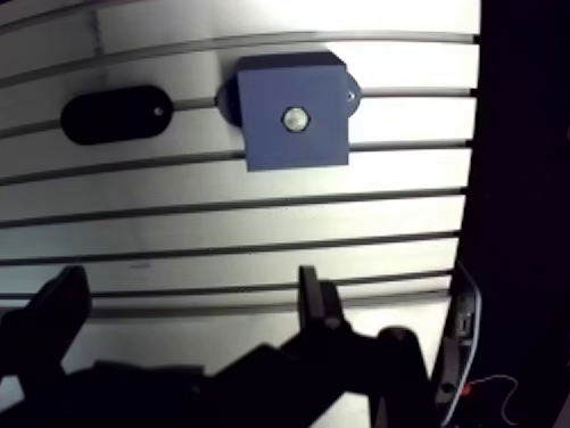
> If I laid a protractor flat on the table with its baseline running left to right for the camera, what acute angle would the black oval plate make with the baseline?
1°
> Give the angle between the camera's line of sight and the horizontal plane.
61°
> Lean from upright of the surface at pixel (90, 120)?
75°
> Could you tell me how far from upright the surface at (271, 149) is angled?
89°
